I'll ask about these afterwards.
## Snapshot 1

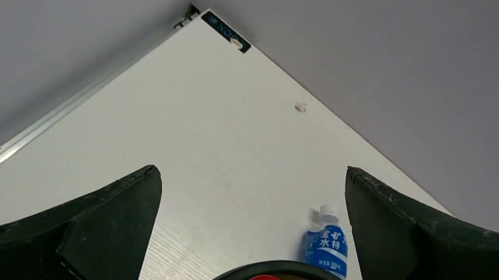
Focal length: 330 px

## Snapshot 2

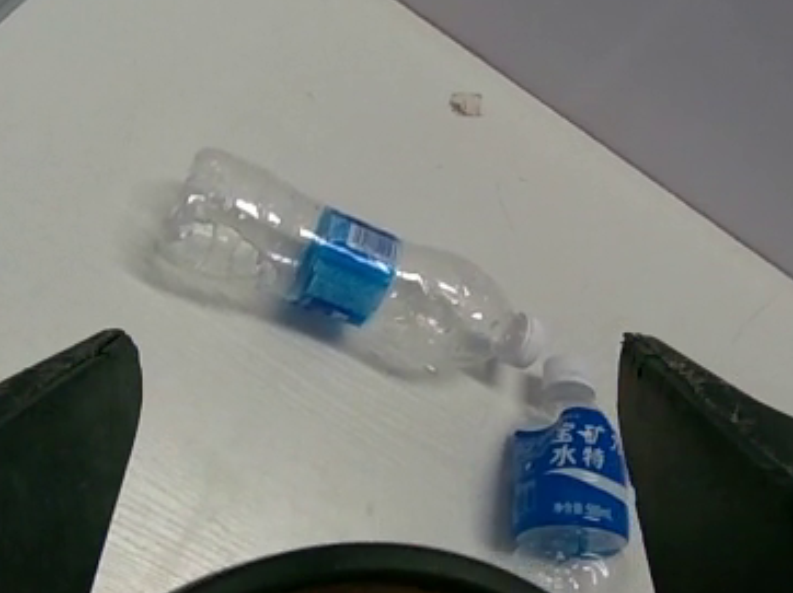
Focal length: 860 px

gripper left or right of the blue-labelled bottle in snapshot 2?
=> Right.
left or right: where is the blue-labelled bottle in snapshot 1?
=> Right.
